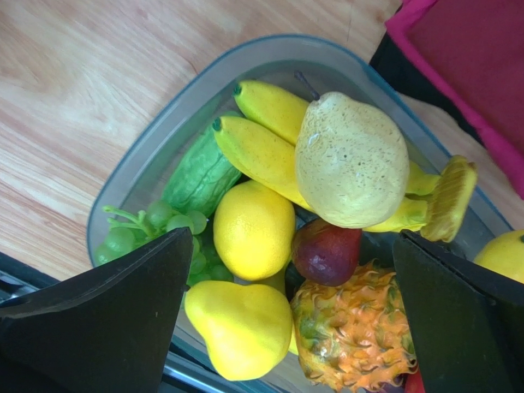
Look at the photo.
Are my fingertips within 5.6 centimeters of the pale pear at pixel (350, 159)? no
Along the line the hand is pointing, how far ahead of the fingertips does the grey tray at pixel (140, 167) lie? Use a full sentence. In the pointing direction, the distance still to close between the jaws and the grey tray at pixel (140, 167) is 8.0 centimeters.
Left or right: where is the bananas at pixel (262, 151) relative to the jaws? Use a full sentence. Measured against the claw, the bananas at pixel (262, 151) lies left.
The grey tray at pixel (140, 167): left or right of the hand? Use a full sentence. Compared with the jaws, the grey tray at pixel (140, 167) is off to the left.
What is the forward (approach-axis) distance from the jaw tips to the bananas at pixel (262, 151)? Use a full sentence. The fingertips would draw even with the bananas at pixel (262, 151) after a forward move of 9.3 centimeters.
